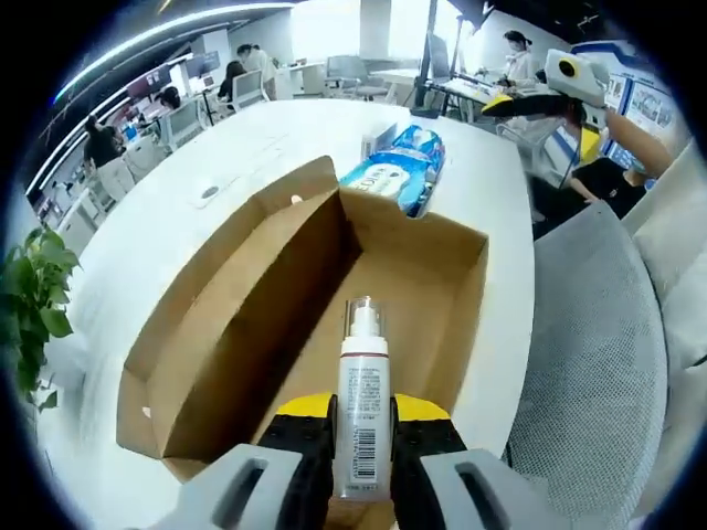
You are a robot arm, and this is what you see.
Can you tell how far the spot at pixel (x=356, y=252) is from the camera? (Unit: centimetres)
28.0 cm
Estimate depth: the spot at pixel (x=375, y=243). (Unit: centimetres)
25.7 cm
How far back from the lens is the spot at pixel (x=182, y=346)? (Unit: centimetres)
16.9 cm
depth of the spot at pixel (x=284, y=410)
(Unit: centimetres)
8.3 cm
